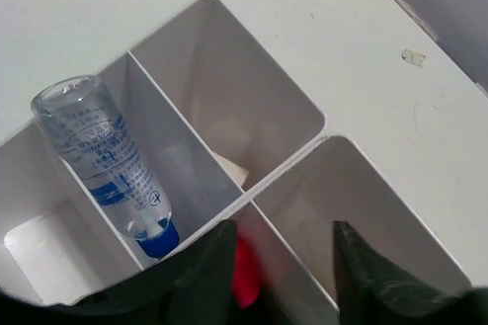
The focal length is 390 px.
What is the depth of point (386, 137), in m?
0.37
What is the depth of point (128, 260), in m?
0.18
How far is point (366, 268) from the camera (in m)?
0.09
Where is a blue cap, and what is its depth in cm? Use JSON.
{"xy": [158, 246], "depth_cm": 22.7}
